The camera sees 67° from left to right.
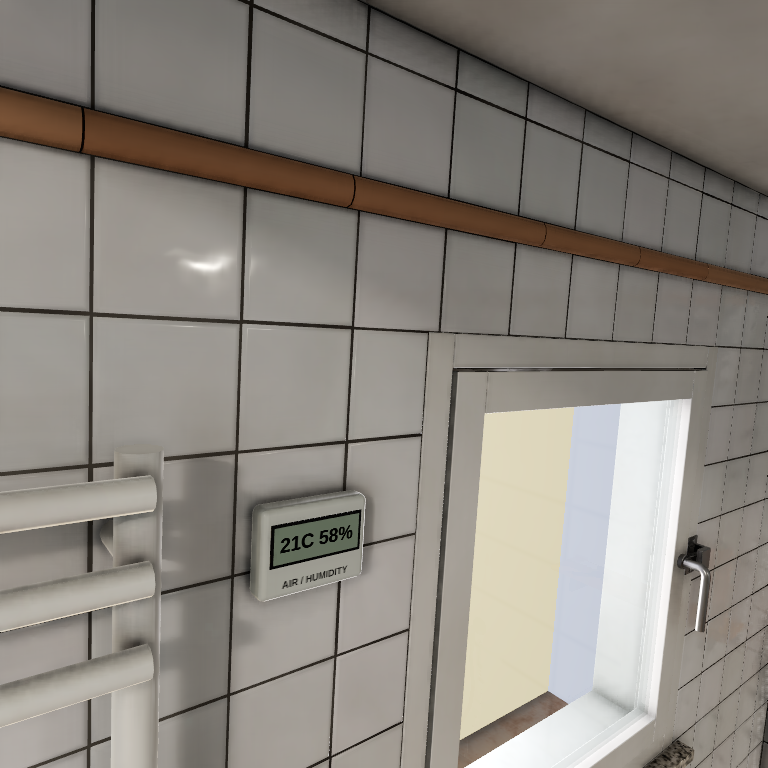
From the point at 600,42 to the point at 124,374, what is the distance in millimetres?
486

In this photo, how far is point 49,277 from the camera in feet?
1.164

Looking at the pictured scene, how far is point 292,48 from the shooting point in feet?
1.424

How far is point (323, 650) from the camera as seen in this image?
1.701 ft

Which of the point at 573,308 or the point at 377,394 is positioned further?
the point at 573,308

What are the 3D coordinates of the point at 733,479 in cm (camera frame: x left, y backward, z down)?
(-63.5, -104.8, 17.3)

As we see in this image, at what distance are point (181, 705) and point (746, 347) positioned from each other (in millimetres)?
1030

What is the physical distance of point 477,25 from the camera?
0.494 meters

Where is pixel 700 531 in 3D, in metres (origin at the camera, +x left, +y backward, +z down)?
(-0.541, -0.987, 0.252)

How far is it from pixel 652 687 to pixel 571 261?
29.20 inches

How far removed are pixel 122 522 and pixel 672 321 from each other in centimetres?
78.4

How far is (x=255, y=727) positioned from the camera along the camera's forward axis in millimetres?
484

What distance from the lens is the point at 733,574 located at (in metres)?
1.102

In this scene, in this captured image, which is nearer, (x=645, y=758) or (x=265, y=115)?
(x=265, y=115)

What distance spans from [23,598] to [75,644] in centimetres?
12.9

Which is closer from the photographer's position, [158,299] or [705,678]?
[158,299]

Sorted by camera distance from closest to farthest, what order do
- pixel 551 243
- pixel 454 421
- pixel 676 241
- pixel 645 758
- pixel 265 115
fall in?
1. pixel 265 115
2. pixel 454 421
3. pixel 551 243
4. pixel 676 241
5. pixel 645 758

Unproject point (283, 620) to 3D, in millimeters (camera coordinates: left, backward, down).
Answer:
(85, -488, 200)

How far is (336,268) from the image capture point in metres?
0.480

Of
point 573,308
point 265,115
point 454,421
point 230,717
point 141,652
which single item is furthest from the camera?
point 573,308

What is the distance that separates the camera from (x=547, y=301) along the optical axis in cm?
65.7

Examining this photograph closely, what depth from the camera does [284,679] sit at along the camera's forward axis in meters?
0.496

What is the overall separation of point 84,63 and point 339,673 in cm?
51.7
